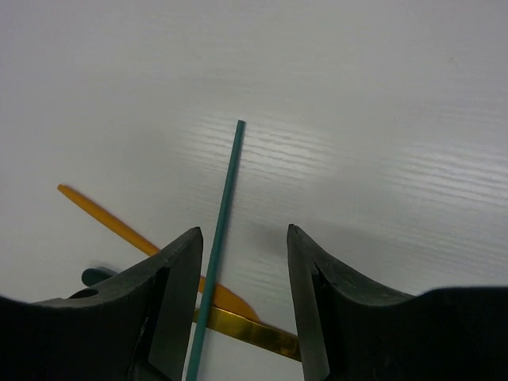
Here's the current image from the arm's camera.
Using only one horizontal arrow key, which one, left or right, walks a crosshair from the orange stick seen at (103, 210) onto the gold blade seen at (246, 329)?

right

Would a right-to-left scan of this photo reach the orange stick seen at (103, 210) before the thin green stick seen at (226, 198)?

no

